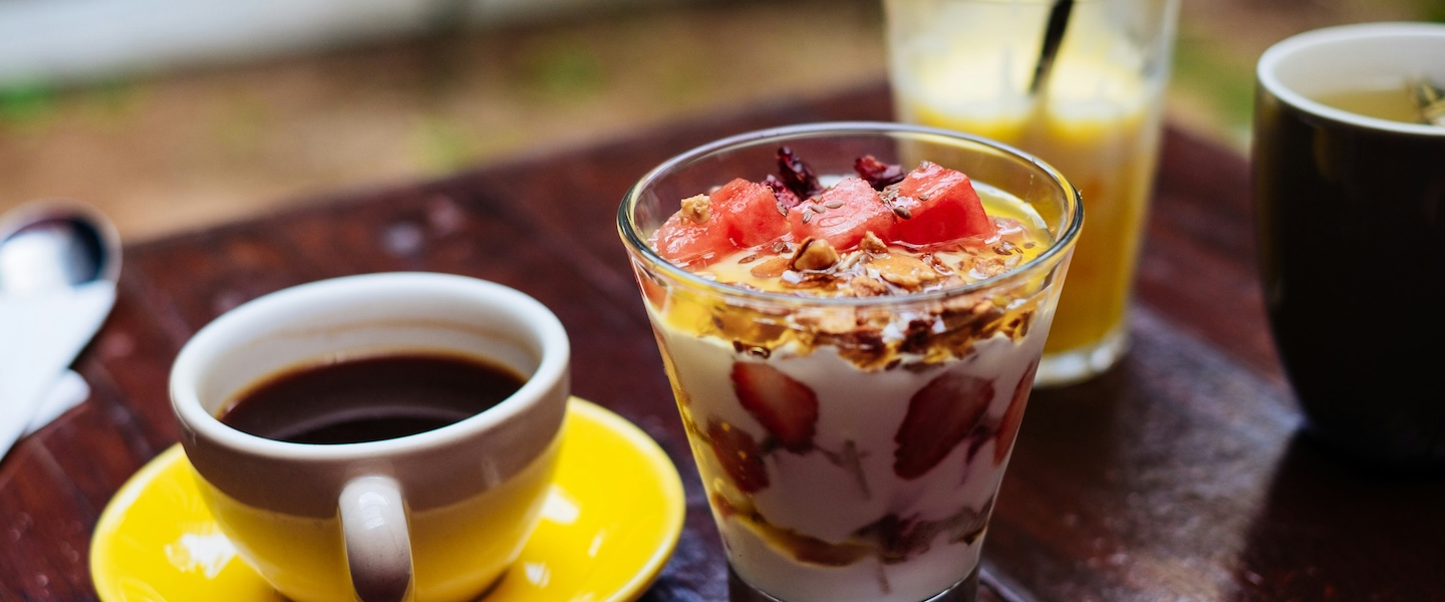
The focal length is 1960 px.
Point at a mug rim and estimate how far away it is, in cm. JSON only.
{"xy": [360, 286], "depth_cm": 43.7}
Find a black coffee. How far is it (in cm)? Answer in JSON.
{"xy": [370, 397], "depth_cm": 42.5}
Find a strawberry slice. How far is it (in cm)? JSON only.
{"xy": [939, 421], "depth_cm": 37.0}
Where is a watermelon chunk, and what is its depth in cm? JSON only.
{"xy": [723, 226], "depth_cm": 39.6}
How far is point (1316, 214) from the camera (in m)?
0.45
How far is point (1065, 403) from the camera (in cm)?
50.2
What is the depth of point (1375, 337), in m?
0.45
